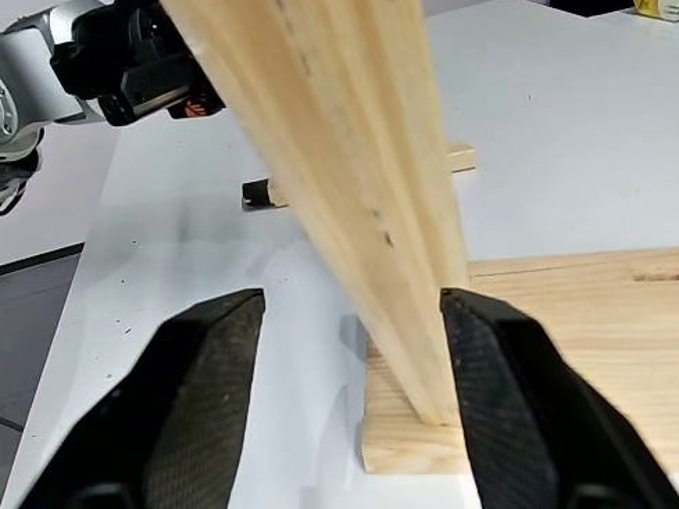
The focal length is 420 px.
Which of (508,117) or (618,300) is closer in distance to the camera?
(618,300)

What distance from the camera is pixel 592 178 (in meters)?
0.373

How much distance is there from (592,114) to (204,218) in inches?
17.04

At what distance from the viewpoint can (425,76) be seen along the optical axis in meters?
0.127

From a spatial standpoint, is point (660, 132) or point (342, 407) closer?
point (342, 407)

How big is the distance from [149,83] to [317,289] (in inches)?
6.95

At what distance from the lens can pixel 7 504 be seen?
0.248m

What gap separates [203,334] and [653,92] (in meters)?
0.583

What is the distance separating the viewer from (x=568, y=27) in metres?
0.682

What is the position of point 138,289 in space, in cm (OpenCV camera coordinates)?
(-17.3, 3.1, 37.4)

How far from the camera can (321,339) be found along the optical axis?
0.950 ft

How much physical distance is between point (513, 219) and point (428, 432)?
213 millimetres

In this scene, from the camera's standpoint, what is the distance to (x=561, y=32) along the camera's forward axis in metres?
0.666

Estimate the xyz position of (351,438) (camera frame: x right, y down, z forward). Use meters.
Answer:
(0.007, 0.104, 0.232)

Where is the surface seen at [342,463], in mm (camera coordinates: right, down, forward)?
(2, 114, 223)

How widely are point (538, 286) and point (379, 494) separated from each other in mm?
158

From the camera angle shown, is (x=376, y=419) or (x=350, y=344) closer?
(x=376, y=419)

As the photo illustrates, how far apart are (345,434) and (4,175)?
279 millimetres

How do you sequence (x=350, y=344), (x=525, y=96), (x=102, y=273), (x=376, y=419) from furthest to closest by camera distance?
(x=525, y=96) > (x=102, y=273) > (x=350, y=344) > (x=376, y=419)

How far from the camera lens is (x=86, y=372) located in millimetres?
312

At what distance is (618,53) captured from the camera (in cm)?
56.7

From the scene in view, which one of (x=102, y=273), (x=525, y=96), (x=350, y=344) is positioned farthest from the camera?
(x=525, y=96)

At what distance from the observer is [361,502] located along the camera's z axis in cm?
20.6
